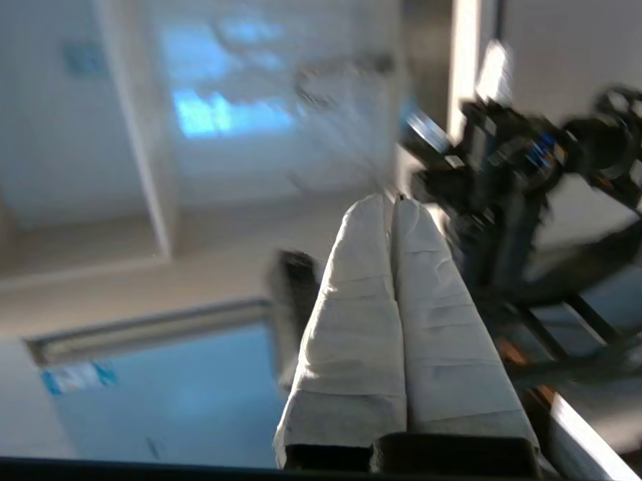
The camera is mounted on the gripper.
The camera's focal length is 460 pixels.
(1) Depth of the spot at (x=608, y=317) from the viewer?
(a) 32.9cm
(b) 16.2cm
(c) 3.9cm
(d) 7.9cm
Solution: (a) 32.9cm
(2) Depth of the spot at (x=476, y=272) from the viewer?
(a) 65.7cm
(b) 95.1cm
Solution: (a) 65.7cm
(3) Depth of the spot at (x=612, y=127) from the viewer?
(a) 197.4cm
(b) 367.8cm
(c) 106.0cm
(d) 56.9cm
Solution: (d) 56.9cm
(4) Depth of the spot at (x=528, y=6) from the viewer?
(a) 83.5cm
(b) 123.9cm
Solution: (a) 83.5cm
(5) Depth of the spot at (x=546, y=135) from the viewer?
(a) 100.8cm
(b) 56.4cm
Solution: (b) 56.4cm
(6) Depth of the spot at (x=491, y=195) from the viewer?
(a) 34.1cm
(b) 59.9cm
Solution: (b) 59.9cm
